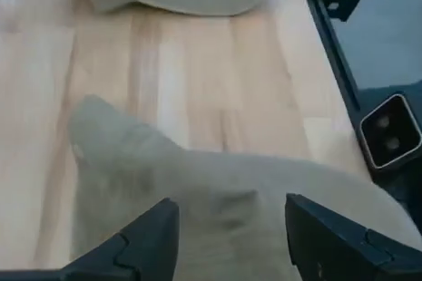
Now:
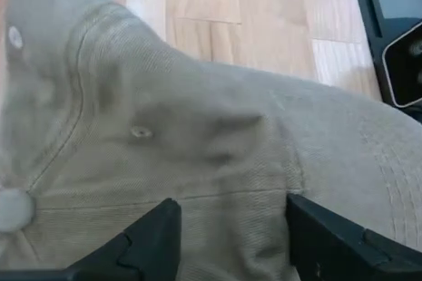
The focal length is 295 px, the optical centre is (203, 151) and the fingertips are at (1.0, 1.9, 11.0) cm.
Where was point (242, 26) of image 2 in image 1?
[246, 112]
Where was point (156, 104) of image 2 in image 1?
[179, 188]
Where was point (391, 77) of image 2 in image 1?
[368, 144]
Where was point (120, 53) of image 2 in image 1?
[152, 161]
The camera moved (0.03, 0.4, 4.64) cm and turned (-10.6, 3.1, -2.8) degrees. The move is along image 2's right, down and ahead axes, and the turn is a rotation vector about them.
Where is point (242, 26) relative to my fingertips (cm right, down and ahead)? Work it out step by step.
Match in image 1: (246, 112)
Lens distortion: small
With the camera's turn undone = (246, 112) rotated by (10.6, -3.1, 2.8) degrees = (235, 57)
Parallax in y = 57 - 26 = 31 px
Pixels from centre = 57 - 151 = -94 px
Depth = (focal length * move down - pixels from centre * move ahead) / parallax = (295 * 0.4 - (-94) * 4.64) / 31 = (118 - (-436.16)) / 31 = 554.16 / 31 = 17.9 cm
Right of the camera = (x - centre x) * depth / focal length = (242 - 203) * 17.9 / 295 = 2.4 cm
Down from the camera = (y - centre y) * depth / focal length = (26 - 151) * 17.9 / 295 = -7.6 cm
Offset = (right, down, depth) - fingertips = (2.4, -7.6, 17.9) - (1.0, 1.9, 11.0) = (1.4, -9.5, 6.9) cm
Between the fingers? no
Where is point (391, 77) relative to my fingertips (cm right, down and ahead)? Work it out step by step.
Match in image 1: (368, 144)
Lens distortion: small
With the camera's turn undone = (368, 144) rotated by (10.6, -3.1, 2.8) degrees = (352, 97)
Parallax in x = 352 - 391 = -39 px
Pixels from centre = 352 - 203 = 149 px
Depth = (focal length * move right - pixels from centre * move ahead) / parallax = (295 * 0.03 - 149 * 4.64) / (-39) = (8.85 - 691.36) / (-39) = -682.51 / (-39) = 17.5 cm
Right of the camera ≈ 11.3 cm
Down from the camera ≈ -4.5 cm
Offset = (right, down, depth) - fingertips = (11.3, -4.5, 17.5) - (1.0, 1.9, 11.0) = (10.3, -6.4, 6.5) cm
Between the fingers? no
